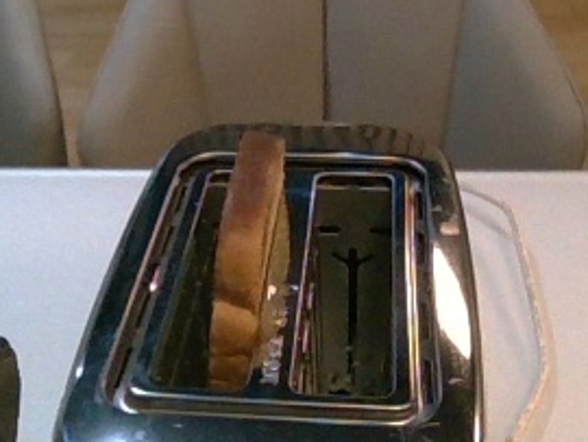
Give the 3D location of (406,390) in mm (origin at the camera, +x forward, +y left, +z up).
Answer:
(310, -40, -60)

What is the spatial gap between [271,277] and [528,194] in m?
0.442

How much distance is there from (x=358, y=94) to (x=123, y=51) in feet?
0.826

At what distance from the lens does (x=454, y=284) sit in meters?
0.360

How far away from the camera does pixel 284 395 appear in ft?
1.018

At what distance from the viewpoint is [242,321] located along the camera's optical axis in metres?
0.336

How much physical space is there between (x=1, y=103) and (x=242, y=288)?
2.171 ft

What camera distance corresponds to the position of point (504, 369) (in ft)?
1.881

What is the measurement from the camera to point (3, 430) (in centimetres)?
9.7

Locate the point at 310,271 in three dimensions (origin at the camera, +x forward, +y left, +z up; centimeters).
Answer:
(38.2, -0.7, -2.2)

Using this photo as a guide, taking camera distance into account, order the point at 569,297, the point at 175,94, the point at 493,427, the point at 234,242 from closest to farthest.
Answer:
1. the point at 234,242
2. the point at 493,427
3. the point at 569,297
4. the point at 175,94

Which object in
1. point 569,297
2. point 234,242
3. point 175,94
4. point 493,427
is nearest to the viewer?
point 234,242

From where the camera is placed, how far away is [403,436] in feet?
0.963

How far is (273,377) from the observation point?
0.320 m

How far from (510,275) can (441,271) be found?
302mm

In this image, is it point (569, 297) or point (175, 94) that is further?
point (175, 94)

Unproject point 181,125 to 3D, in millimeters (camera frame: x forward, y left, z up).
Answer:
(879, 114, 98)

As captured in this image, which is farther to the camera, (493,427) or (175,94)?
(175,94)

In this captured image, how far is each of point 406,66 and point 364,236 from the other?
50.1 centimetres

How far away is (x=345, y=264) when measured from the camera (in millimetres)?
457

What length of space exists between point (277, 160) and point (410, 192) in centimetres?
7.2

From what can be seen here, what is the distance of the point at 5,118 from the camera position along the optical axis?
35.83 inches
